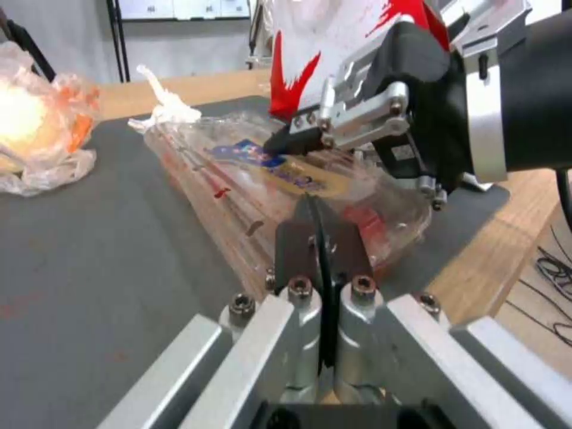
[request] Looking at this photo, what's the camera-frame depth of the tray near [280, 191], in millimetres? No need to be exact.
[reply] 187
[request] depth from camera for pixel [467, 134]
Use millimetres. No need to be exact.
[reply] 120
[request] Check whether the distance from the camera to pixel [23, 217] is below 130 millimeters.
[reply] Nope.
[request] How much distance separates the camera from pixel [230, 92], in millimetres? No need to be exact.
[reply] 519
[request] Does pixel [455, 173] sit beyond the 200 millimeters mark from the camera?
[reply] Nope.
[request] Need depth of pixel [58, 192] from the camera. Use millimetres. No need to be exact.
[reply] 219
